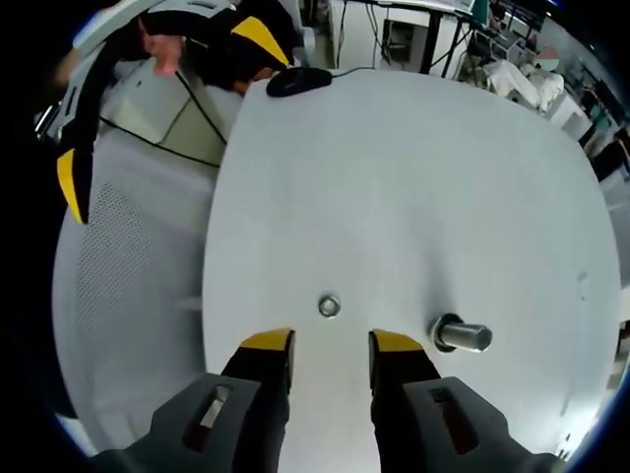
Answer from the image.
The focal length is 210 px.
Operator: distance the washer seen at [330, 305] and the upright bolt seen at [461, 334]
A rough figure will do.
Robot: The direct distance between the washer seen at [330, 305] and the upright bolt seen at [461, 334] works out to 0.11 meters.
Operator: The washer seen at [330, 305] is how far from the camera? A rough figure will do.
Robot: The washer seen at [330, 305] has a depth from the camera of 0.17 meters.
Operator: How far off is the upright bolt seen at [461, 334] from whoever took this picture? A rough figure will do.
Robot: The camera sees the upright bolt seen at [461, 334] at a depth of 0.11 meters.
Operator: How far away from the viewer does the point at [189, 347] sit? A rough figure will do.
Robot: The point at [189, 347] sits 0.17 meters from the camera.
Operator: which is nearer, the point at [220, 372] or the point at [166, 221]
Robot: When the point at [220, 372] and the point at [166, 221] are compared by distance to the camera, the closer is the point at [220, 372].
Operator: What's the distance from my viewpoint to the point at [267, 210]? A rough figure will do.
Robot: The point at [267, 210] has a depth from the camera of 0.21 meters.
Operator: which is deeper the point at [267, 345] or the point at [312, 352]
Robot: Comparing the point at [267, 345] with the point at [312, 352], the object at greater depth is the point at [312, 352].
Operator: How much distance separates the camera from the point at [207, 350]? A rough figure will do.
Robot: The point at [207, 350] lies at roughly 0.17 meters from the camera.
